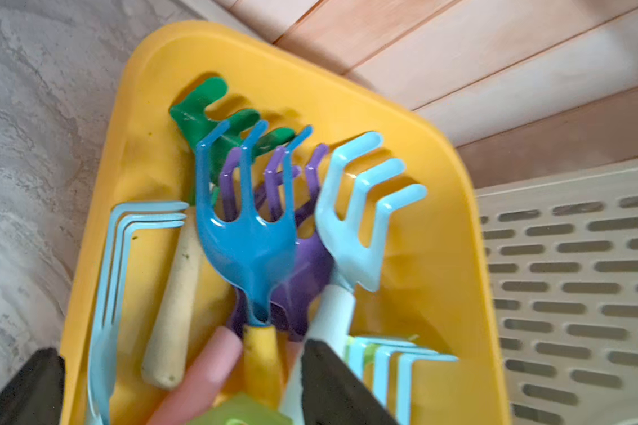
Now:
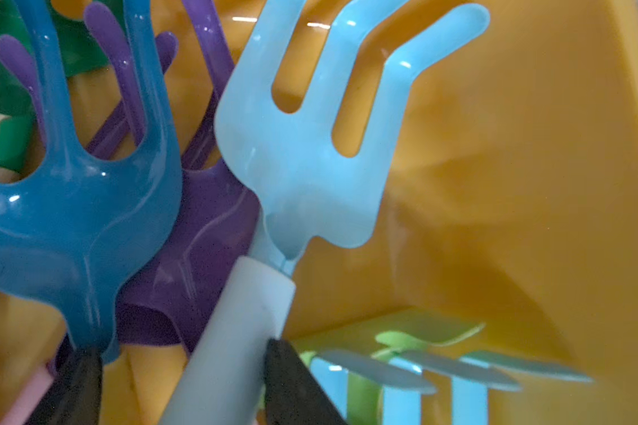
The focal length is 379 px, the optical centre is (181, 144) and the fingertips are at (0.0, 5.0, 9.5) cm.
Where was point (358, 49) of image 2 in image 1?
[367, 194]
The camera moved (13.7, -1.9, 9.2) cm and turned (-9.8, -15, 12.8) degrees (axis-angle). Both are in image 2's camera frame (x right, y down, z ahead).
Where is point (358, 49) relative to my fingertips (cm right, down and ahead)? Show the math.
Same point in image 1: (367, 194)
Lens distortion: small
With the camera's turn undone = (367, 194) rotated by (9.8, 15, -12.8) degrees = (512, 69)
Disparity in x = 512 - 358 = 154 px
Pixels from centre = 512 - 181 = 331 px
Depth = (focal length · move right - pixels from centre · move ahead) / disparity = (379 · 13.7 - 331 · 9.2) / 154 = (5192.3 - 3045.2) / 154 = 2147.1 / 154 = 13.9 cm
Right of the camera ≈ 6.5 cm
Down from the camera ≈ -3.3 cm
From the fingertips = (right, down, depth) - fingertips = (6.5, -3.3, 13.9) - (0.0, 5.0, 9.5) = (6.5, -8.3, 4.4) cm
Between the fingers? no
